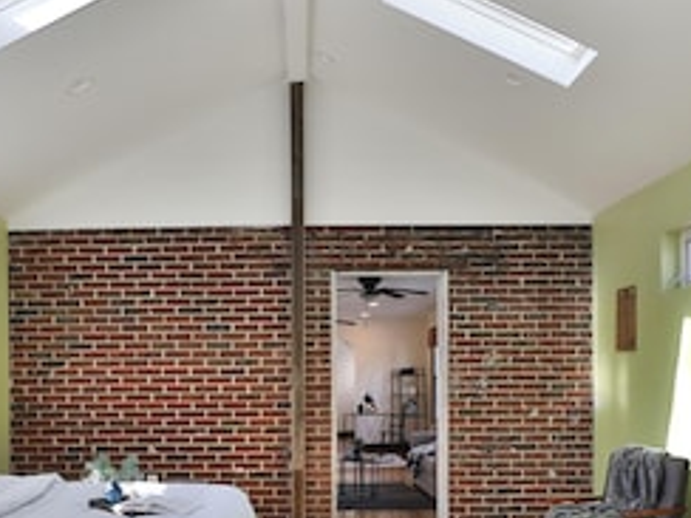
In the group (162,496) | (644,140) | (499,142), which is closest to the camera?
(162,496)

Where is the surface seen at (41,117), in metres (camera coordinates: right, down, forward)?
(-1.74, -0.79, 5.42)

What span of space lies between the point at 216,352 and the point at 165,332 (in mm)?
402

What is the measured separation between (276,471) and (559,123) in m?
3.08

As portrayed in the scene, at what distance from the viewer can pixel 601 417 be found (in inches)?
268

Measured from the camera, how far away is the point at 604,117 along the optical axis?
540 cm

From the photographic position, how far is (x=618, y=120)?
17.6ft

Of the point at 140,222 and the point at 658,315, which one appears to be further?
the point at 140,222

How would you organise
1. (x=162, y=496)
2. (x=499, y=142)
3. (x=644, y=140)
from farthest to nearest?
(x=499, y=142) > (x=644, y=140) > (x=162, y=496)

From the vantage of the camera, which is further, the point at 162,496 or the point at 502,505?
the point at 502,505

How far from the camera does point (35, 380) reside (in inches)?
267

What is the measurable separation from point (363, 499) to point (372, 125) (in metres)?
3.86

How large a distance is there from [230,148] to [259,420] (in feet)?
6.49

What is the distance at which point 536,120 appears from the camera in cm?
588

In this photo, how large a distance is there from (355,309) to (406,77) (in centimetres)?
745

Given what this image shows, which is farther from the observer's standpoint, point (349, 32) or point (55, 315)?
point (55, 315)

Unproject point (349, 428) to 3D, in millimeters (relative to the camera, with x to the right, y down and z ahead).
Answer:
(51, 2611, 14328)

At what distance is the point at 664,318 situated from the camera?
575cm

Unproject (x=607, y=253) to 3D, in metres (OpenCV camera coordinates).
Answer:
(1.80, -0.02, 6.79)

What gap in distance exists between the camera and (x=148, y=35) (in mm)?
5057

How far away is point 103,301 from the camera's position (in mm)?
6854

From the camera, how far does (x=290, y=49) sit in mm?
6087

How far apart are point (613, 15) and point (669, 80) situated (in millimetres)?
566
